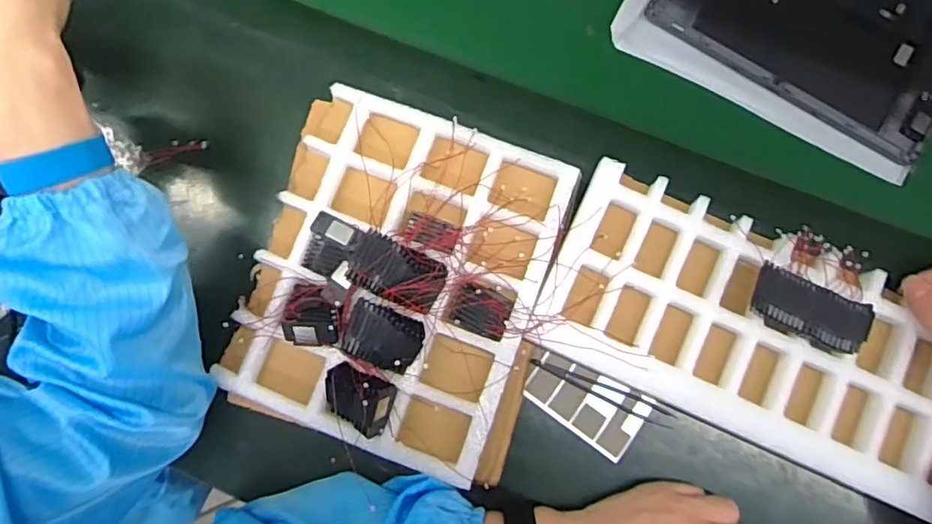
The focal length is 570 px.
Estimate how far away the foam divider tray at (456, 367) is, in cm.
43.8
